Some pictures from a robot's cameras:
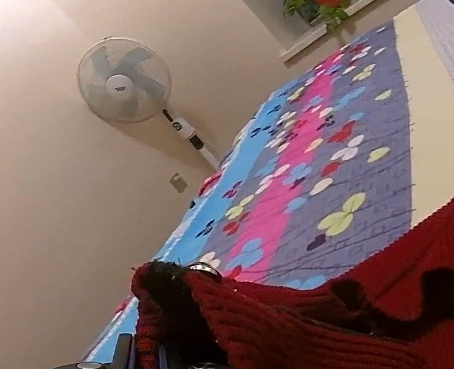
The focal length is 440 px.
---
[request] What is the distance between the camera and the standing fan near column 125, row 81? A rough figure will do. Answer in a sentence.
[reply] From where the picture was taken, the standing fan near column 125, row 81 is about 2.0 metres away.
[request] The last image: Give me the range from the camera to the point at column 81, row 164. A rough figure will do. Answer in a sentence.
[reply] The depth of the point at column 81, row 164 is 1.9 metres.
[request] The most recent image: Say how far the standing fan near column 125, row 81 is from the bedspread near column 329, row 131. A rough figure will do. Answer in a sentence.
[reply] The standing fan near column 125, row 81 and the bedspread near column 329, row 131 sit about 1.3 metres from each other.
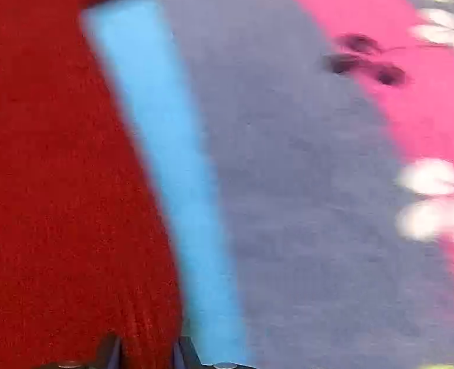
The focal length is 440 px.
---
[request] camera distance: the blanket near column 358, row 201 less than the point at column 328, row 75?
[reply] yes
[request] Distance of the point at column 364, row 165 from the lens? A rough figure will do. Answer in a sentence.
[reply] The point at column 364, row 165 sits 0.3 metres from the camera.
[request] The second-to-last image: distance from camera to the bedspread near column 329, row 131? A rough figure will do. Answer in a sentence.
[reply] From where the picture was taken, the bedspread near column 329, row 131 is about 0.9 metres away.
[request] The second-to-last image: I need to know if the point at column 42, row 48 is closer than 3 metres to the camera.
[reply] yes
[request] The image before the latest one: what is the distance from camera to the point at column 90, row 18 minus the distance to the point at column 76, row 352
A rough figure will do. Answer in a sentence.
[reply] With the point at column 76, row 352 set to zero depth, the point at column 90, row 18 sits at 0.7 metres.
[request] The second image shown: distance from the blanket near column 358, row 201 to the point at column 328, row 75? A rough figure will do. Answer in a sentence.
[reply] The direct distance between the blanket near column 358, row 201 and the point at column 328, row 75 works out to 0.1 metres.
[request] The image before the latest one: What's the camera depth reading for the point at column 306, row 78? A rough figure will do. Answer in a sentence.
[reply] The range from the camera to the point at column 306, row 78 is 1.5 metres.
